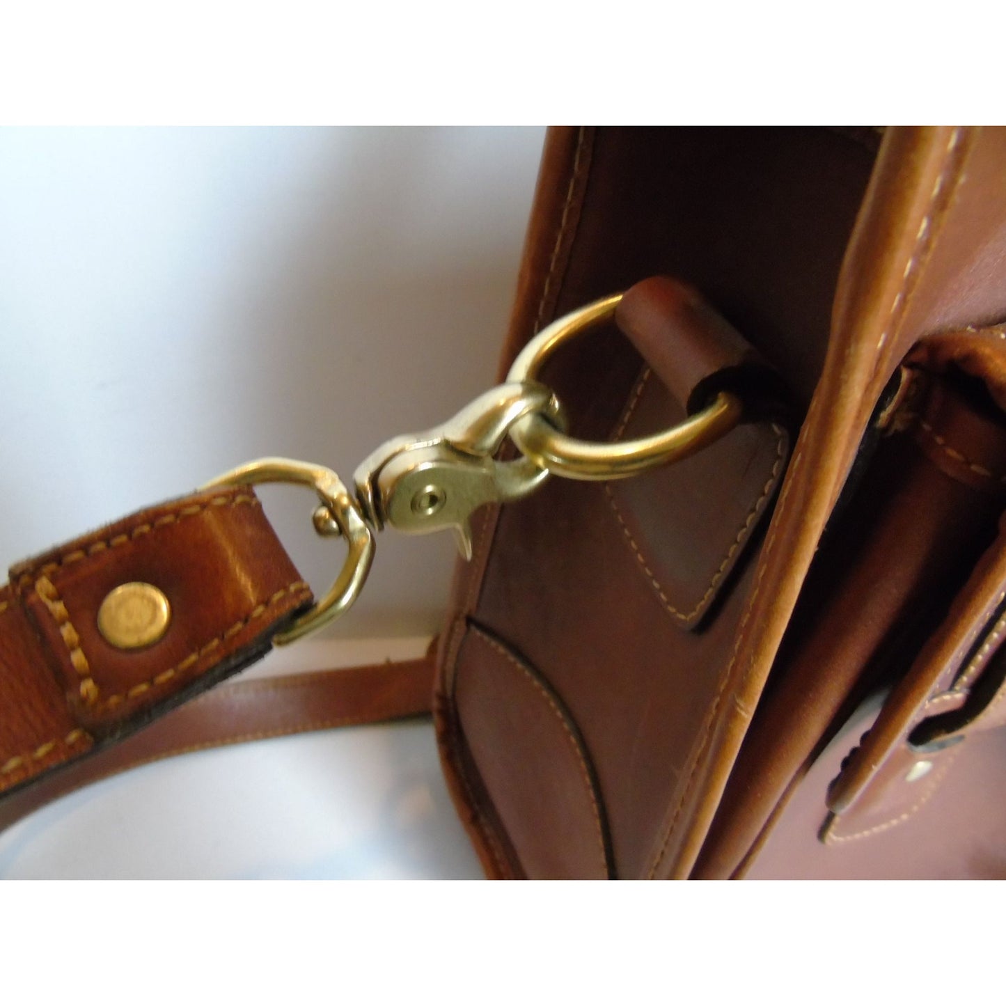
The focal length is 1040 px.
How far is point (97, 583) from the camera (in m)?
0.185
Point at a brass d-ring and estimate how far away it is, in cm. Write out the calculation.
Position in the image: (601, 452)
Edge pixels: (507, 379), (700, 449)
Span in the image = √((700 - 507)² + (449 - 379)²) = 205 px
Actual span ≈ 3.8 cm
Depth = focal length × actual span / span in the image = 1040 × 3.8 / 205 = 19.3 cm
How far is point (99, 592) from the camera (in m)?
0.185
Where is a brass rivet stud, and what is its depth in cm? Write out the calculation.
Position in the image: (134, 616)
Edge pixels: (97, 630), (167, 603)
Span in the image = √((167 - 97)² + (630 - 603)²) = 75 px
Actual span ≈ 1.3 cm
Depth = focal length × actual span / span in the image = 1040 × 1.3 / 75 = 18.0 cm
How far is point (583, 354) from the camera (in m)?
0.245
